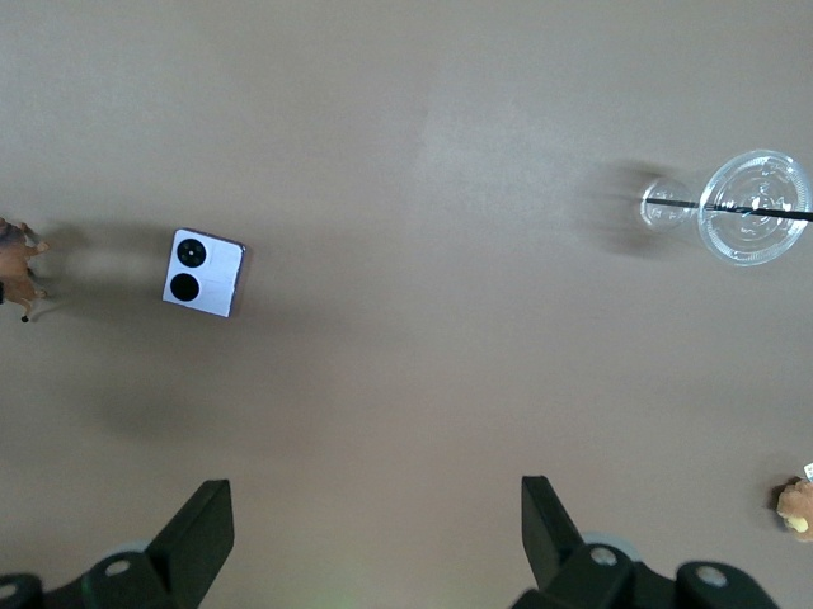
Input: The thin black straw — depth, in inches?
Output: It's 16.4 inches away.
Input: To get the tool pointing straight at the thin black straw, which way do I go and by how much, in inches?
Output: 10.8 inches to the right and 4.5 inches up to line up with the thin black straw.
